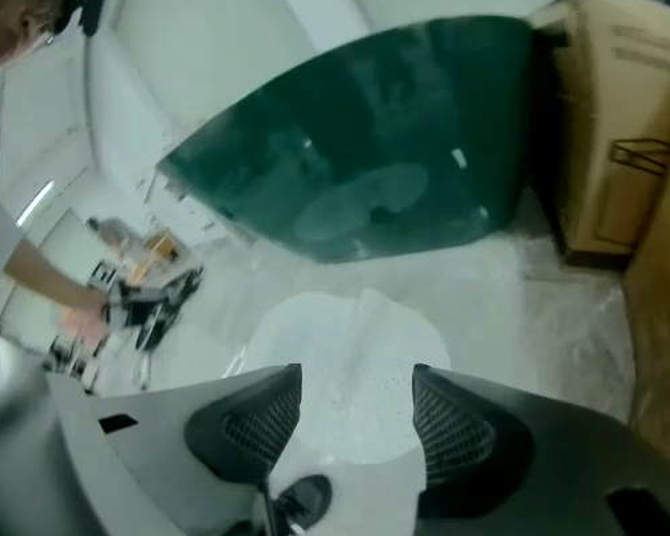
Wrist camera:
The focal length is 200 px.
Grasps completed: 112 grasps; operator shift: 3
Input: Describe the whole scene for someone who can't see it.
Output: Two dark gripper fingers with textured pads reach in from the bottom, over a pale surface with a whitish rounded patch on it. A large, shiny, dark green shape is near the top, with cardboard on the right. On the left, a person's arm and some cluttered equipment can be seen in a bright white room.
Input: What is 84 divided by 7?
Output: 84 divided by 7 is 12.
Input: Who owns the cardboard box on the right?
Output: The photo can't show that.
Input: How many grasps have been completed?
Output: 112 grasps
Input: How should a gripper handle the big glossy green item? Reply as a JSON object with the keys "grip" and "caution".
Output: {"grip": "hold it gently by an edge", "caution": "move slowly and avoid scratching the shiny surface"}
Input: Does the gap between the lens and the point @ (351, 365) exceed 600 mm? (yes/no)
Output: no
